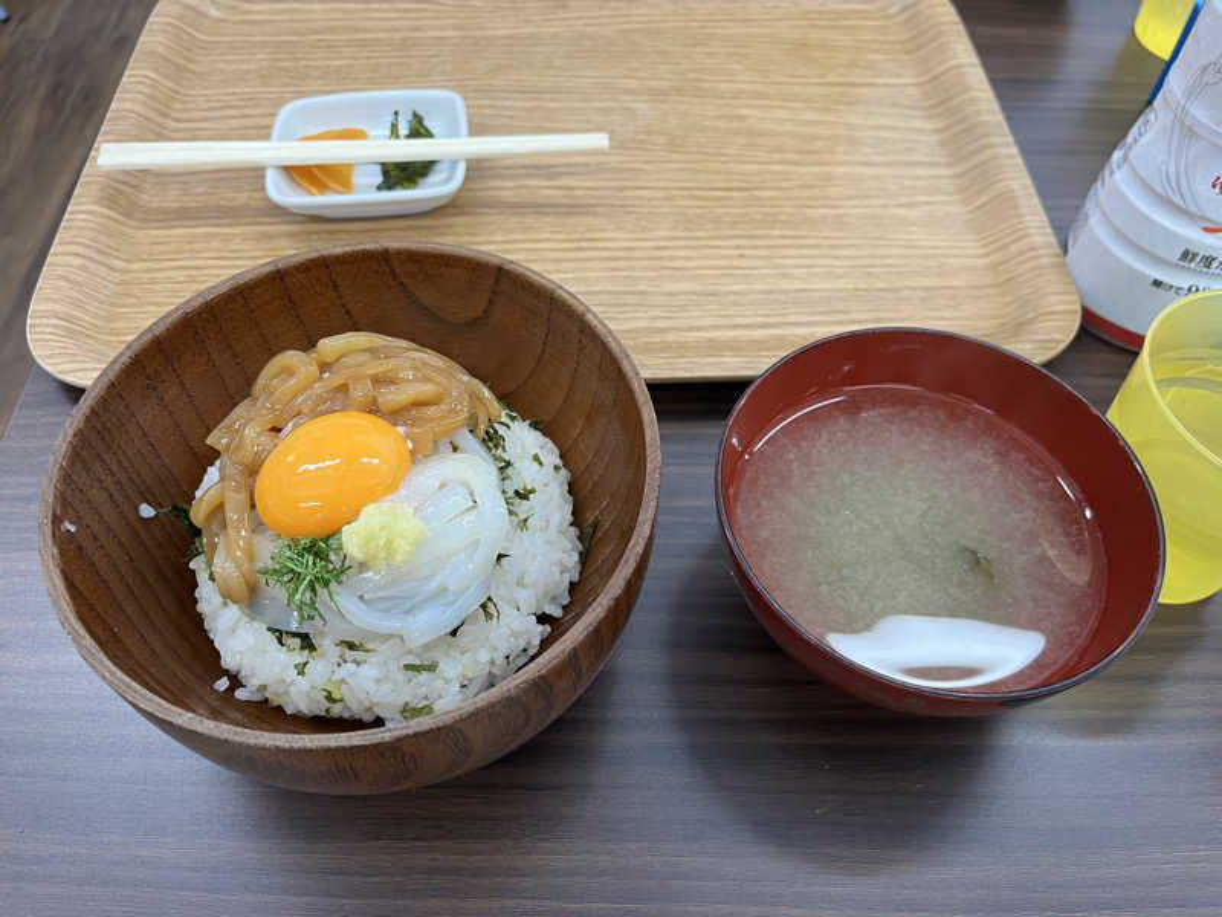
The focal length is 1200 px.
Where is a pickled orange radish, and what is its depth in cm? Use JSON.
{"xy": [330, 170], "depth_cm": 46.2}
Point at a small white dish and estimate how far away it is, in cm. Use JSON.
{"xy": [370, 174], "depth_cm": 47.1}
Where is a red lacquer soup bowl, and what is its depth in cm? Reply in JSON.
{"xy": [1008, 405], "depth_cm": 36.9}
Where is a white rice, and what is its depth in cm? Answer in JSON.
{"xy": [442, 656], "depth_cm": 32.2}
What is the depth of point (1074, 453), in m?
0.357
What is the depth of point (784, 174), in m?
0.480
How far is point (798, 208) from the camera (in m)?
0.467
